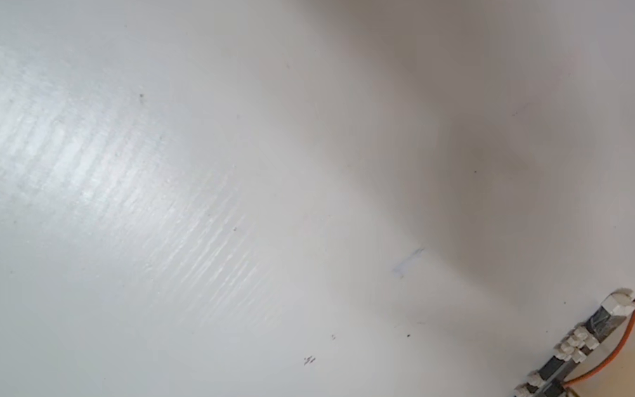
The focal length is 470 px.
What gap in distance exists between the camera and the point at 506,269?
12.84 inches

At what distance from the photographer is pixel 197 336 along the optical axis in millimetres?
229

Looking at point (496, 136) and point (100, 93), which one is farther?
point (496, 136)

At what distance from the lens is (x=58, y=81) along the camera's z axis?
0.145m

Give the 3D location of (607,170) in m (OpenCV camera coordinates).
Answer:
(0.199, -0.018, 0.305)

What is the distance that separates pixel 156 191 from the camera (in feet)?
0.579

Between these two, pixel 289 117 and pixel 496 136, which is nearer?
pixel 289 117

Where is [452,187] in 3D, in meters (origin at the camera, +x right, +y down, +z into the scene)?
(0.073, -0.004, 0.246)

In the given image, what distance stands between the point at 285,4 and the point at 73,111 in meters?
0.070

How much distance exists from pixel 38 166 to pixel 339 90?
102 mm

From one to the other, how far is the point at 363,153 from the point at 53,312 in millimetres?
135

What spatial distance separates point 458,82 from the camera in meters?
0.206

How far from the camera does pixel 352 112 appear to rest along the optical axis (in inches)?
7.53

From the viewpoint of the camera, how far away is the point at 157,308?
8.19 inches

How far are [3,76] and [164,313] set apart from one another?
107mm

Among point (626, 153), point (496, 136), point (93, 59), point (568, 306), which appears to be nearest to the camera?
point (93, 59)

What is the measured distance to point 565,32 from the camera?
0.215 m

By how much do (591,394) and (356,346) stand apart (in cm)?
46.5

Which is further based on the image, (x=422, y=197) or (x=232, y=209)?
(x=422, y=197)

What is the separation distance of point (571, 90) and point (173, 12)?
7.79 inches

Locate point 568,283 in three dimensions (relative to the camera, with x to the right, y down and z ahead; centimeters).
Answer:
(22.6, 7.1, 39.4)

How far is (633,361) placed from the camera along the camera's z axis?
1.813 ft

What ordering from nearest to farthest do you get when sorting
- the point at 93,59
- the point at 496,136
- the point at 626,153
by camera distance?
the point at 93,59 < the point at 496,136 < the point at 626,153
